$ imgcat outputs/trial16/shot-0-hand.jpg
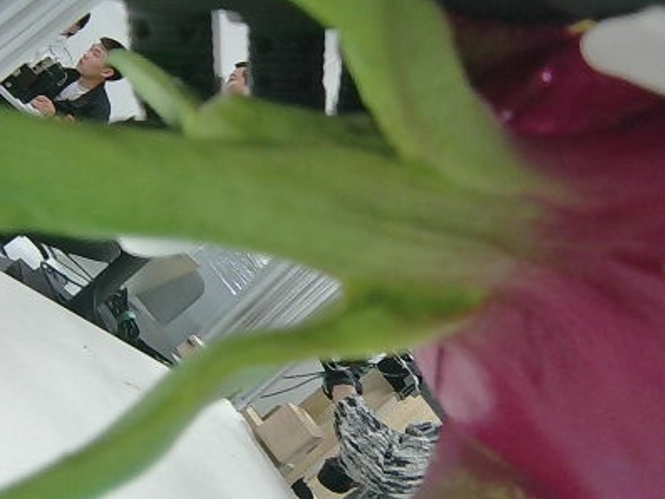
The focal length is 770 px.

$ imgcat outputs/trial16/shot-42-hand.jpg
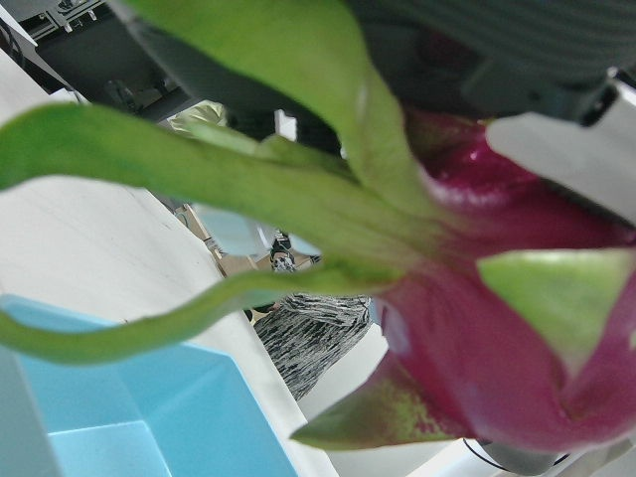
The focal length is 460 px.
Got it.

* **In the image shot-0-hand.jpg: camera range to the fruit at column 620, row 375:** 4.2 inches
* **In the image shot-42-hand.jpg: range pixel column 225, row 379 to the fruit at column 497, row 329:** 15.5 inches
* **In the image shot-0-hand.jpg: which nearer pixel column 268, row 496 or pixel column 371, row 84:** Pixel column 371, row 84
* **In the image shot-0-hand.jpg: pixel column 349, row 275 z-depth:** 4.1 inches
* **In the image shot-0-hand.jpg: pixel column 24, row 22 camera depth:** 26.8 inches
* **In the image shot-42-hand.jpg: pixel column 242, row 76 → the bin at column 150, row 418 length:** 17.1 inches
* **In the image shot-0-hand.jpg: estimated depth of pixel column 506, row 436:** 4.9 inches
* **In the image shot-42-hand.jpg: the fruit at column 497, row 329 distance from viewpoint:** 4.0 inches
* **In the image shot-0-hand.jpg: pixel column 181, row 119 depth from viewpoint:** 4.5 inches
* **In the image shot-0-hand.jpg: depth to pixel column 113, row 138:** 3.8 inches
